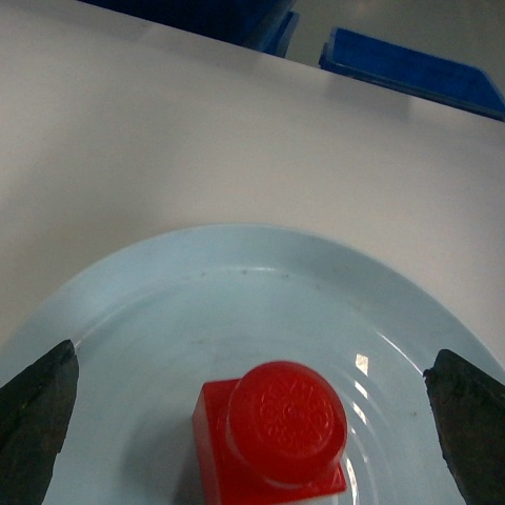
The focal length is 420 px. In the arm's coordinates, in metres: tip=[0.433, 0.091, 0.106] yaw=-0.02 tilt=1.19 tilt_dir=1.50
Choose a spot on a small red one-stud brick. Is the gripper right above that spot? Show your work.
Small red one-stud brick: at (273, 443)
Going straight down, the gripper lands at: (251, 355)
Gap right in the picture ≈ 0.004 m
Gap up in the picture ≈ -0.020 m
Picture right, in the arm's axes = (cos(yaw), sin(yaw)) = (cos(-0.02), sin(-0.02)) = (1.000, -0.020)
Picture up, in the arm's axes = (-sin(yaw), cos(yaw)) = (0.020, 1.000)
Move = gap right * picture right + gap up * picture up = 0.004 * (1.000, -0.020) + (-0.020) * (0.020, 1.000) = (0.004, -0.020) m
Goal = tip + move = (0.433, 0.091) + (0.004, -0.020) = (0.437, 0.071) m
Distance to move = sqrt(0.004^2 + (-0.020)^2) = 0.02040 m
Lined up (within 0.02 m)? 0.02040 >= 0.02, so no
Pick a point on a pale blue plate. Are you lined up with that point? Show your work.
Pale blue plate: at (187, 306)
Going straight down, the gripper lands at: (251, 355)
Gap right in the picture ≈ -0.014 m
Gap up in the picture ≈ 0.043 m
Picture right, in the arm's axes = (cos(yaw), sin(yaw)) = (cos(-0.02), sin(-0.02)) = (1.000, -0.020)
Picture up, in the arm's axes = (-sin(yaw), cos(yaw)) = (0.020, 1.000)
Move = gap right * picture right + gap up * picture up = -0.014 * (1.000, -0.020) + 0.043 * (0.020, 1.000) = (-0.013, 0.043) m
Goal = tip + move = (0.433, 0.091) + (-0.013, 0.043) = (0.420, 0.134) m
Distance to move = sqrt((-0.013)^2 + 0.043^2) = 0.045 m
Lined up (within 0.02 m)? 0.045 >= 0.02, so no
